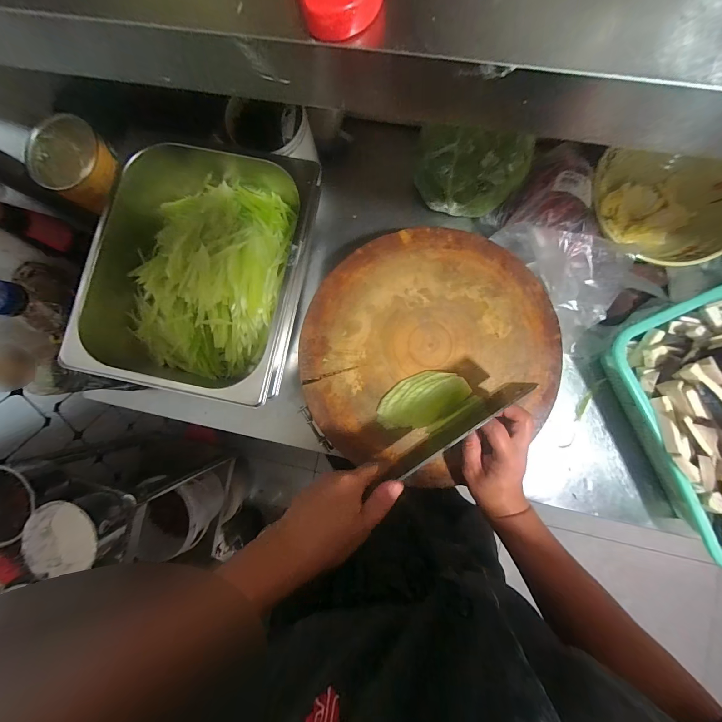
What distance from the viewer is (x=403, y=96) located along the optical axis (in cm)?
39.4

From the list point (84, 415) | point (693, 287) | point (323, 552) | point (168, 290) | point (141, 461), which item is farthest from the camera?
point (141, 461)

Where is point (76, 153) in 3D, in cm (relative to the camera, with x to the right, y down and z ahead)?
(-41.2, -30.1, 44.9)

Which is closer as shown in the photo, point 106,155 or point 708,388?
point 708,388

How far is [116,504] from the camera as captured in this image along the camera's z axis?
57.7 cm

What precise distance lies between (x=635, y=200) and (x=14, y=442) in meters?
1.212

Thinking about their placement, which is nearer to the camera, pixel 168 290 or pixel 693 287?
pixel 168 290

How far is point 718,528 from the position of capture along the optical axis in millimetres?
393

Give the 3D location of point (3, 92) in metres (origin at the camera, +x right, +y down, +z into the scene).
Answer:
(-0.489, -0.367, 0.423)

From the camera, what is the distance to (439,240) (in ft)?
1.506

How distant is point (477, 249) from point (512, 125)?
0.492ft

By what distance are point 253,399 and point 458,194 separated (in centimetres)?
40.6

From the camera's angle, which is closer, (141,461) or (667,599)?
(141,461)

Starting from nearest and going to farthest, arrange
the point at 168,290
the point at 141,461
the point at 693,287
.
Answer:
1. the point at 168,290
2. the point at 693,287
3. the point at 141,461

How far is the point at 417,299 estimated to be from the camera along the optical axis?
1.502 ft

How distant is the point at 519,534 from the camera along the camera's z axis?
14.39 inches

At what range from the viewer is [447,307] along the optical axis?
1.490ft

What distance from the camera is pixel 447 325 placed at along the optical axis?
45.3 centimetres

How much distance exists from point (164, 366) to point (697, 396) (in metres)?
0.695

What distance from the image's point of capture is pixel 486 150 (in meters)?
0.412

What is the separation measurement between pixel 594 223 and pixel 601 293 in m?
0.101

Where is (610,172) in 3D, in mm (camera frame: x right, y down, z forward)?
(368, -278, 457)

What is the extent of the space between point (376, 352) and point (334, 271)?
138 millimetres
